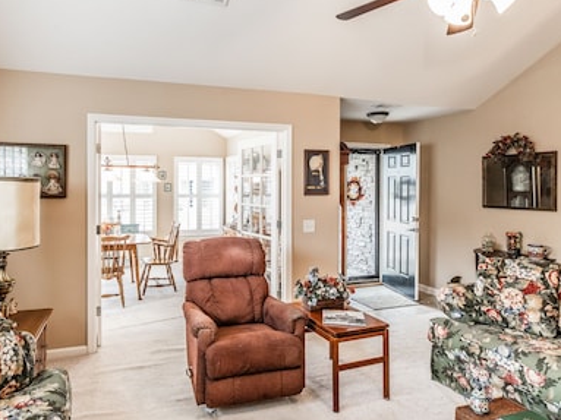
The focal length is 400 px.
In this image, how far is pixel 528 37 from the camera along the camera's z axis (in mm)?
3933

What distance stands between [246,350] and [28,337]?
124 cm

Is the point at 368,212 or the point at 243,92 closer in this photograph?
the point at 243,92

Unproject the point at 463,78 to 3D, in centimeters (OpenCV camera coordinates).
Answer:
(192, -142, 438)

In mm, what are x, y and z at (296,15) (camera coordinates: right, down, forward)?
(113, -1522, 3042)

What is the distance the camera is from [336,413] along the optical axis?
2659mm

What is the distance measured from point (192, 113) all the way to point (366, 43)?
1696 millimetres

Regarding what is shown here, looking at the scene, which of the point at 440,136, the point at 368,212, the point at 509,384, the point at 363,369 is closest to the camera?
the point at 509,384

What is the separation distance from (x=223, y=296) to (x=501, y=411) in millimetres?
1808

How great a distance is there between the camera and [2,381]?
5.67 ft

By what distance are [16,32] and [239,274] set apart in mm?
2490

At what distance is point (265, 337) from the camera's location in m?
2.65

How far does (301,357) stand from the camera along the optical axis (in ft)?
8.98

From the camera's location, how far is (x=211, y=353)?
8.17ft

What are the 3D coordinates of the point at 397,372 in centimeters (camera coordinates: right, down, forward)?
(88, 124, 327)

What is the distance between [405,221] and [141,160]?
467cm

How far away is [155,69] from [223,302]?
206 cm

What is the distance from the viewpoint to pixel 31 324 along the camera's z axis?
2486 millimetres

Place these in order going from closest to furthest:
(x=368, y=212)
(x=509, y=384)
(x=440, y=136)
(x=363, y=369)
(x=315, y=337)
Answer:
(x=509, y=384) → (x=363, y=369) → (x=315, y=337) → (x=440, y=136) → (x=368, y=212)

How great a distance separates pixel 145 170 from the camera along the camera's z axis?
277 inches

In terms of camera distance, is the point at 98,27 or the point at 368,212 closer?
the point at 98,27

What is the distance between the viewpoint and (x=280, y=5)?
2.90 meters

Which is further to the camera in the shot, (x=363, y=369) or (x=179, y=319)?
(x=179, y=319)
